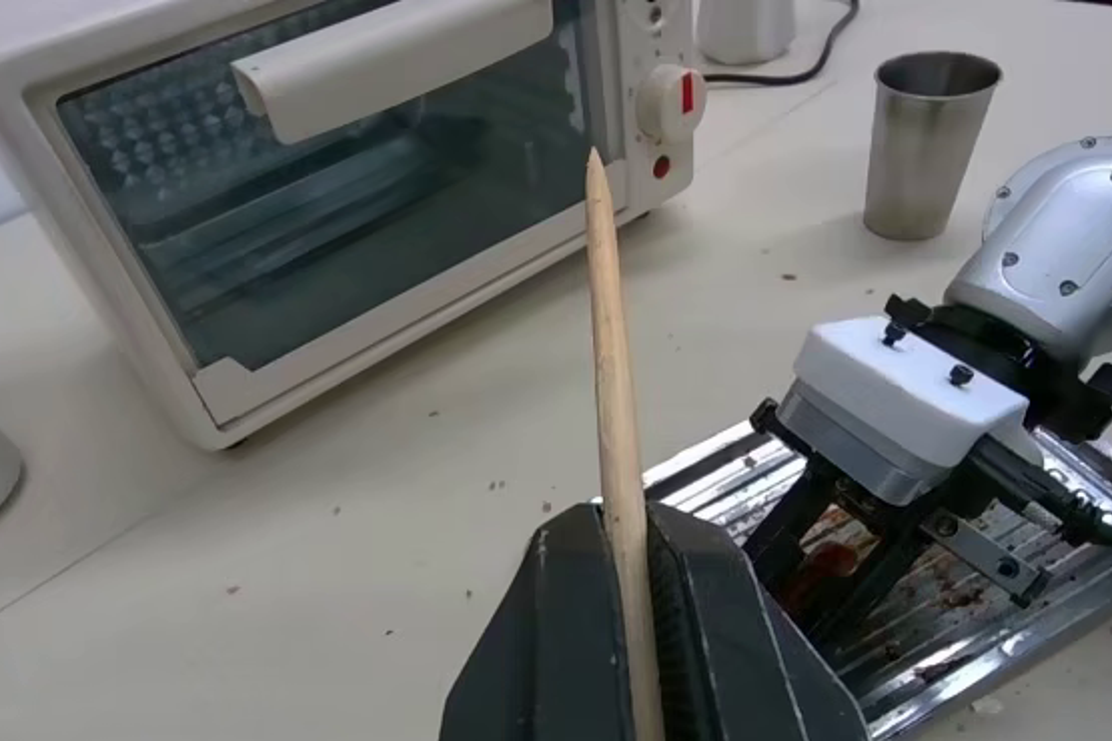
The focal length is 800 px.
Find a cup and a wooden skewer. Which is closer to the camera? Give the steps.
Cup: at (932, 95), depth ≈ 43.5 cm
Wooden skewer: at (616, 399), depth ≈ 10.7 cm
Comparison: 10.7 < 43.5
Closer: wooden skewer
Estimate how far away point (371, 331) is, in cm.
39.3
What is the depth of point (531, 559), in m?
0.08
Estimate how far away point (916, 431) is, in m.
0.21
